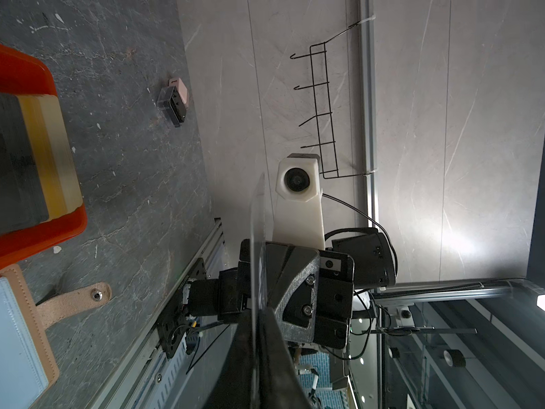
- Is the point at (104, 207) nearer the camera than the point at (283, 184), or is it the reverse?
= point at (283, 184)
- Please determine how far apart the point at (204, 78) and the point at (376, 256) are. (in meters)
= 0.628
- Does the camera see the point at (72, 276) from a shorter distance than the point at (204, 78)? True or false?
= true
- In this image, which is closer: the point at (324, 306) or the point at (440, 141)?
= point at (324, 306)
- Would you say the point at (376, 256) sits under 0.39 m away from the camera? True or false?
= true
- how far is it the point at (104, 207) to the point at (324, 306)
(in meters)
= 0.268
